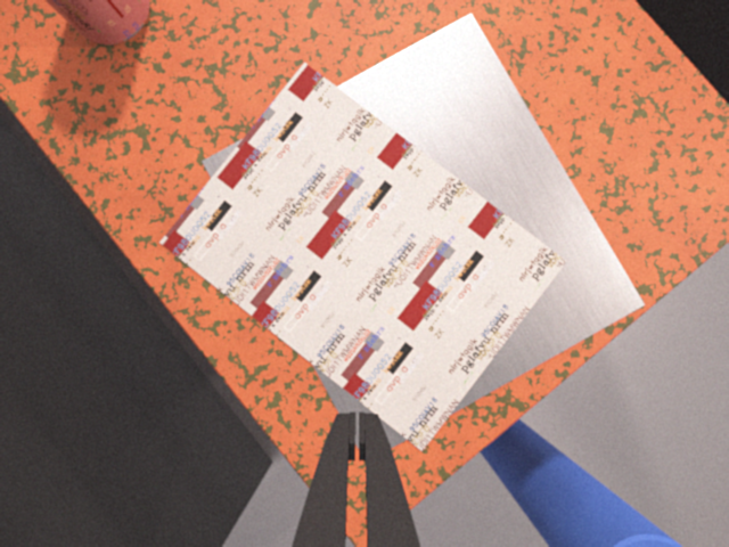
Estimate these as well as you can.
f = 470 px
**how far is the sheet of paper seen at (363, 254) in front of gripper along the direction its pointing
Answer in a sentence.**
That'd be 27.4 centimetres.

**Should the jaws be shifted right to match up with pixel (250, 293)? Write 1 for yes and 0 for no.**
0

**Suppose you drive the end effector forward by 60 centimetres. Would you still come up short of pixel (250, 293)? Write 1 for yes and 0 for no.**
0

